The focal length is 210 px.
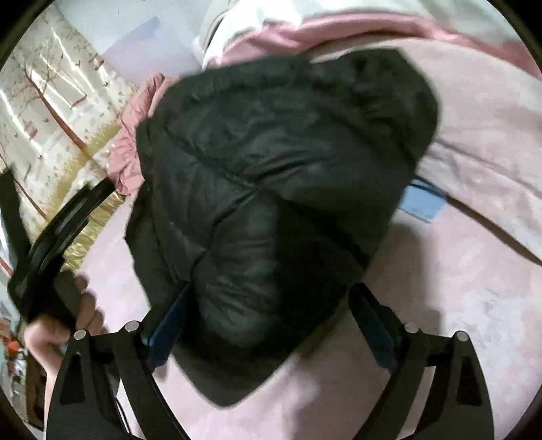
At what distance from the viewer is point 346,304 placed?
139 millimetres

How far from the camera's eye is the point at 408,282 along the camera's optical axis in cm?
11.8

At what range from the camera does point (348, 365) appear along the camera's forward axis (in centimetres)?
10.9

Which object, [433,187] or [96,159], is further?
[96,159]

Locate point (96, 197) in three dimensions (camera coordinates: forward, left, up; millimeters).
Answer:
(144, 163, 26)

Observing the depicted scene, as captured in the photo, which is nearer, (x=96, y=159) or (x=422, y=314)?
(x=422, y=314)

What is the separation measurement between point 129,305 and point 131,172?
26.37 inches

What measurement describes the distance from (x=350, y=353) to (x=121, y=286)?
49.0cm

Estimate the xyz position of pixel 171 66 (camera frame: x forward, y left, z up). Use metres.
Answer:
(0.862, 0.583, 0.941)

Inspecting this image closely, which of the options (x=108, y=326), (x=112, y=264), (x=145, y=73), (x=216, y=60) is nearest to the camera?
(x=216, y=60)

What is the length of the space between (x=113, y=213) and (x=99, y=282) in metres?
0.631

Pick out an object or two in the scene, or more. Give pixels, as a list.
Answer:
- jacket [271, 169]

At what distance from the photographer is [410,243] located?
133 millimetres

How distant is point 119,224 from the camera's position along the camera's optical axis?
2.371 ft

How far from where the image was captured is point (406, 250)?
132mm

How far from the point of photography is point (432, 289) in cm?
10.5

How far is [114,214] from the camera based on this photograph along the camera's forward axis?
0.933m

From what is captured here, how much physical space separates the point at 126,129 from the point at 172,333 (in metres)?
0.953
